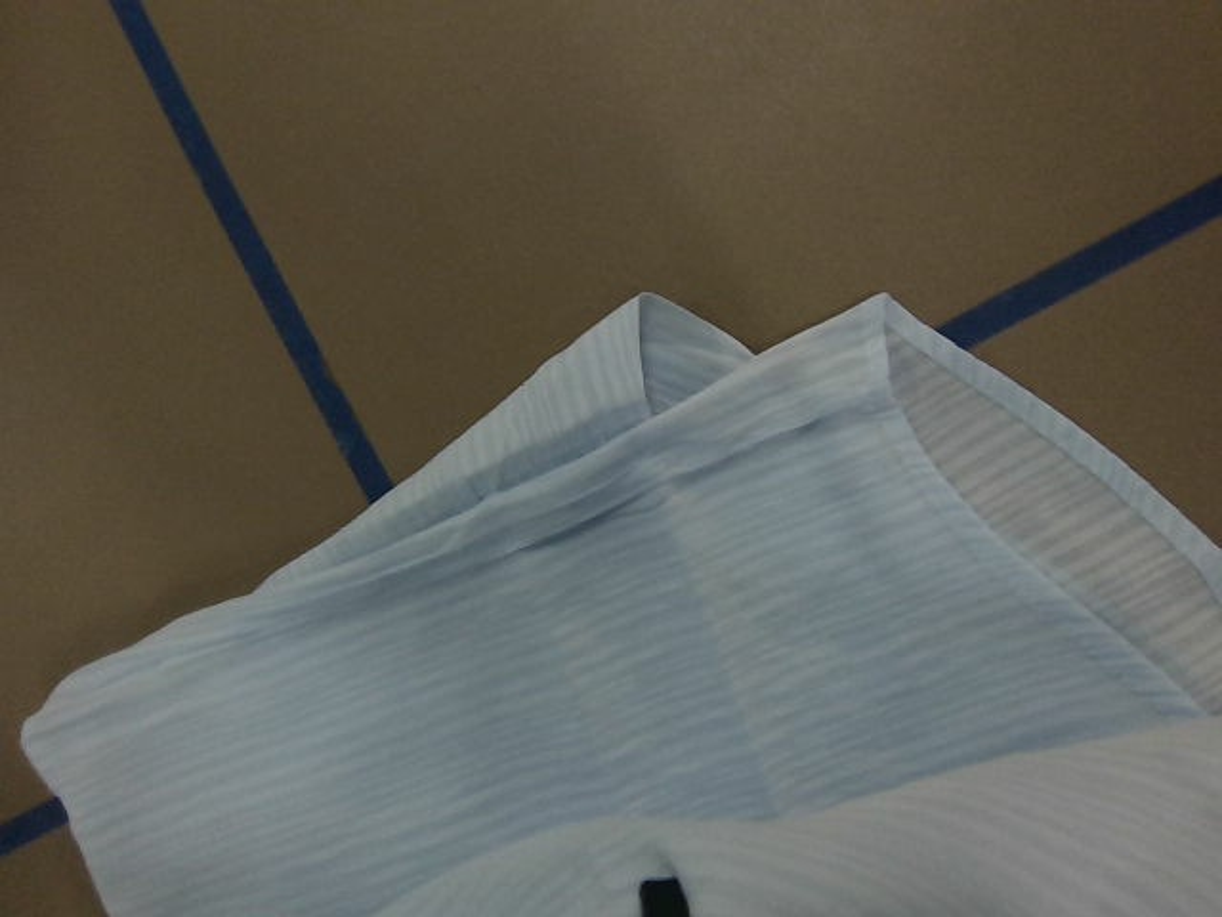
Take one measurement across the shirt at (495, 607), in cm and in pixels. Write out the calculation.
Actual span ≈ 33.9 cm
Edges: (34, 717), (1119, 460)
Apparent span = √((1119 − 34)² + (717 − 460)²) = 1115 px
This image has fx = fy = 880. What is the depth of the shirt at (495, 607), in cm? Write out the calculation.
Distance = focal length × actual span / apparent span = 880 × 33.9 / 1115 = 26.8 cm
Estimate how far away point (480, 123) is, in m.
0.271
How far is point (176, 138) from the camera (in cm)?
28.6
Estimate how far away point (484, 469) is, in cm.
26.5
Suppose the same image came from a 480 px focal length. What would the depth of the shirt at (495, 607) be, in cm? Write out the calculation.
Distance = focal length × actual span / apparent span = 480 × 33.9 / 1115 = 14.6 cm
